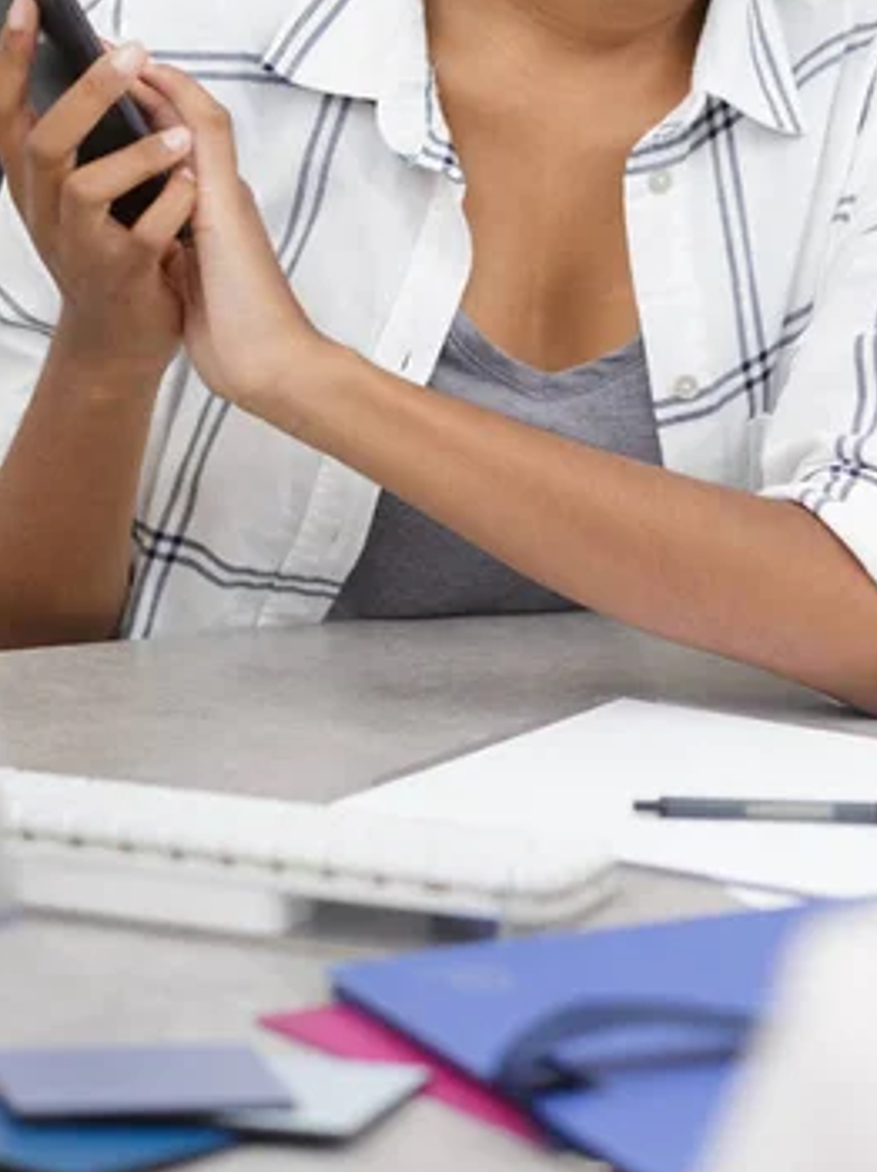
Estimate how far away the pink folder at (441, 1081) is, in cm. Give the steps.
Edge pixels: (262, 1017), (546, 1138)
Actual size: about 8.7 cm
Size in the image = sqrt((546 - 262)^2 + (1138 - 1017)^2) = 309 px
Focal length: about 4610 px
Distance = focal length * actual size / size in the image = 4610 * 8.7 / 309 = 129.8 cm
